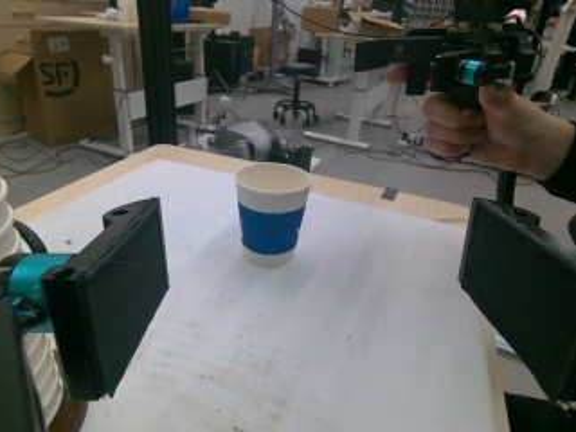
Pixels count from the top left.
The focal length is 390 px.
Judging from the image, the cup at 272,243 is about 0.11 m long.
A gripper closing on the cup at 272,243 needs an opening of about 0.06 m.
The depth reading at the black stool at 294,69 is 3.04 m.
